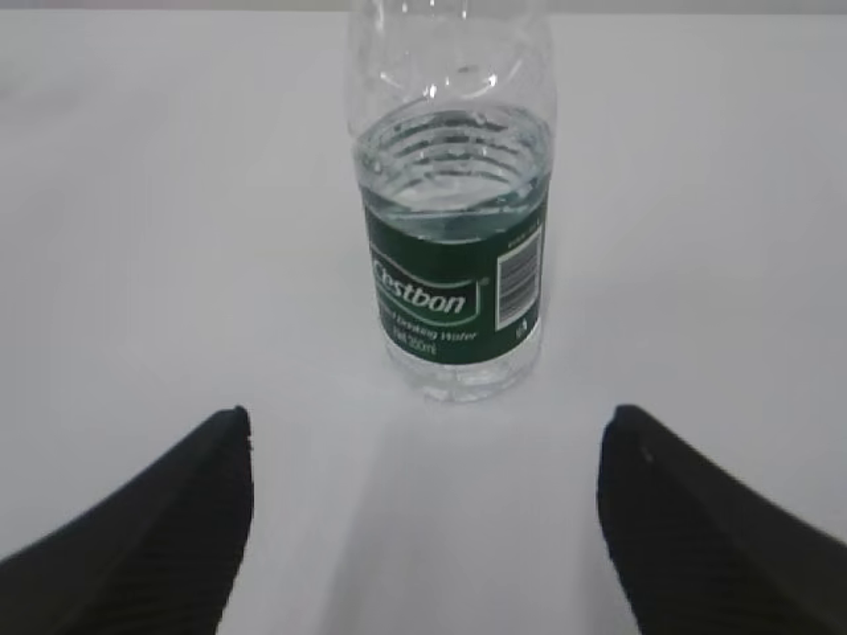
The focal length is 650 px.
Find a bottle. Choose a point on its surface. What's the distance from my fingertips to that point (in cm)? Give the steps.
Where the fingertips would meet: at (420, 430), depth ≈ 12.1 cm
Bottle: at (433, 225), depth ≈ 17.8 cm
Ahead = object depth − fingertip depth = 17.8 − 12.1 = 5.7 cm
Right of the fingertips ≈ 0.3 cm
Down from the fingertips ≈ -4.4 cm
Total distance = √(ahead² + right² + down²) = √(5.7² + 0.3² + (-4.4)²) = 7.2 cm
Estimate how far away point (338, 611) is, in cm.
18.6
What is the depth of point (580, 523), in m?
0.20
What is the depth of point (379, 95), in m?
0.17
